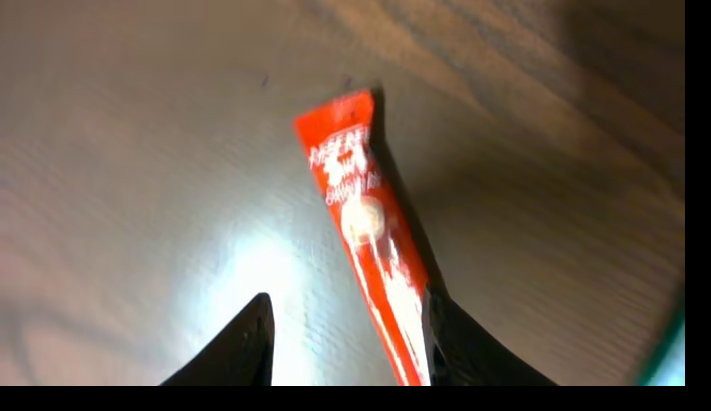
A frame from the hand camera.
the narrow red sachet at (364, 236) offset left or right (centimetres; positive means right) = 1.0
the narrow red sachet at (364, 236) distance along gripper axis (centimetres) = 4.7
